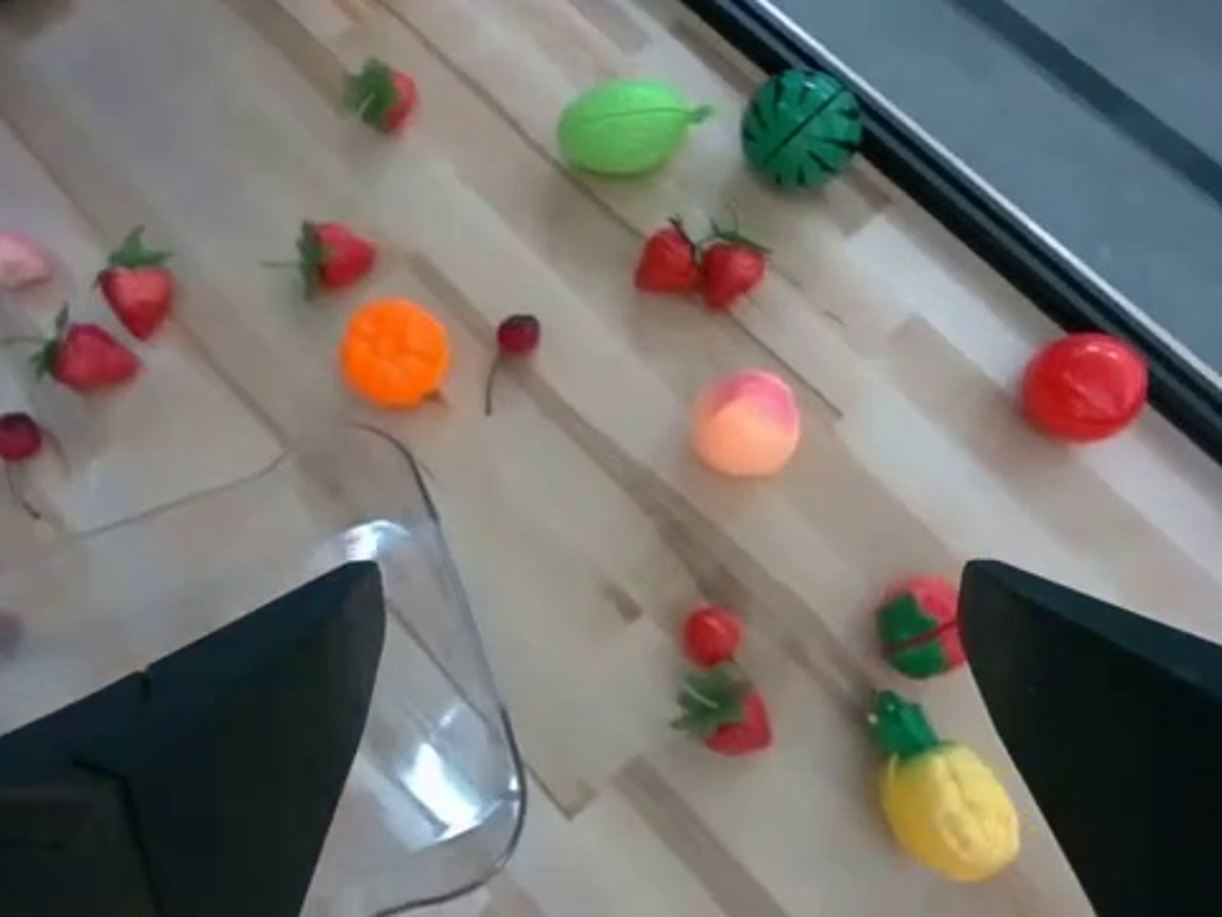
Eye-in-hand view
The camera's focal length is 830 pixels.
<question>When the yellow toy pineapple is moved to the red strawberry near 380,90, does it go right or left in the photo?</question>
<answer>left</answer>
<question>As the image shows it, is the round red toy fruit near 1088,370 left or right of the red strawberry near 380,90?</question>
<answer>right</answer>
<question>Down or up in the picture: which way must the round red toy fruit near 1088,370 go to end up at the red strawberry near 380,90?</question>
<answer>up</answer>
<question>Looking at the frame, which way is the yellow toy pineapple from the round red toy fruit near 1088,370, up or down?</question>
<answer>down</answer>
